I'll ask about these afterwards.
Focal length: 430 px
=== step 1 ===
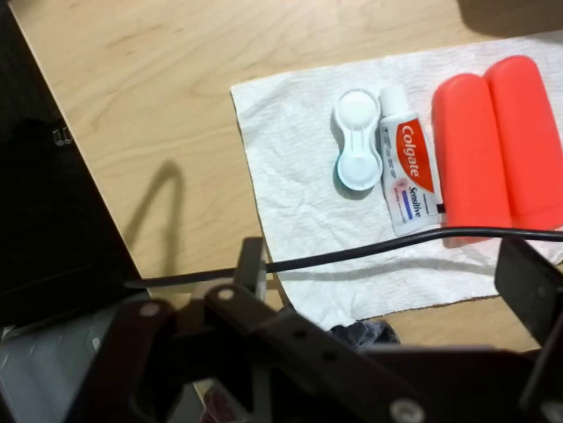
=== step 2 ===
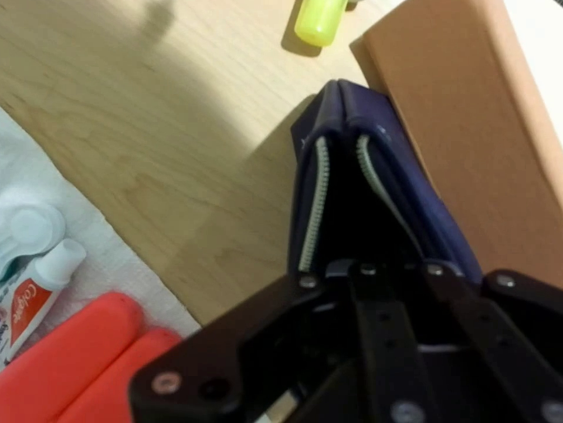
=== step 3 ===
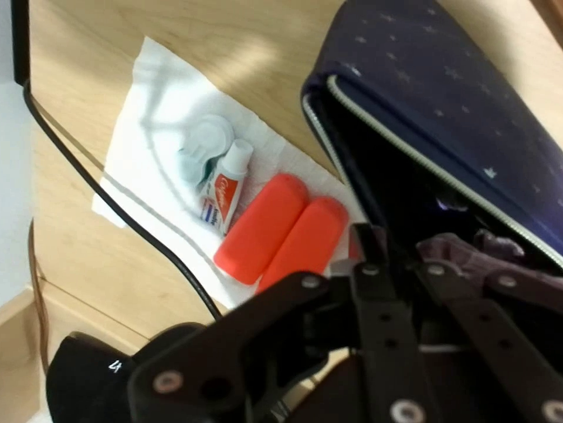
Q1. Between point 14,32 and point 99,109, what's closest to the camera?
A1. point 99,109

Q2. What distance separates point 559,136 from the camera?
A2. approximately 9.8 inches

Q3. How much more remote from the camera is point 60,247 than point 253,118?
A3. approximately 6.2 inches

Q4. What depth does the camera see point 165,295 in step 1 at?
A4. approximately 12.0 inches

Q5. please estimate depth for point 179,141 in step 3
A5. approximately 13.8 inches

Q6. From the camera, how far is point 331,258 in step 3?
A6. approximately 13.6 inches

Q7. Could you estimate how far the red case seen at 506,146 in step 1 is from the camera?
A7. approximately 10.8 inches

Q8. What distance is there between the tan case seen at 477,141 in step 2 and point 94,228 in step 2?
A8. approximately 8.5 inches

